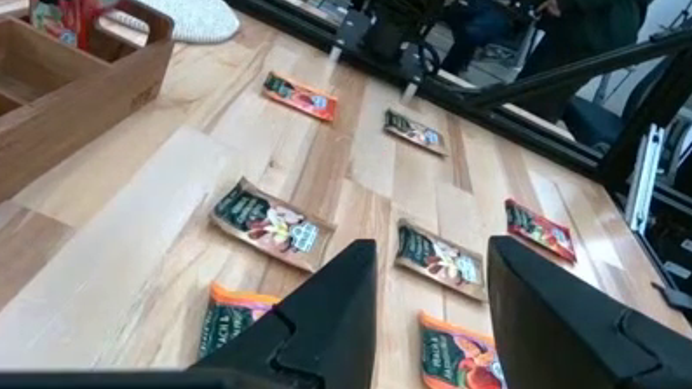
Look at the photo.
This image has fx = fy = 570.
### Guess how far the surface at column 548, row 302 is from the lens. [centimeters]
About 7.5cm from the camera.

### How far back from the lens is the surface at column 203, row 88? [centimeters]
Roughly 50.2cm.

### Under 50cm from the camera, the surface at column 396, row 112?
no

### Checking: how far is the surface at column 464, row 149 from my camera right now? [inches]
The surface at column 464, row 149 sits about 26.2in away.

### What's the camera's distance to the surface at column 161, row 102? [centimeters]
45.2cm, roughly.

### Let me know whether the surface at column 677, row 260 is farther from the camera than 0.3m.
yes

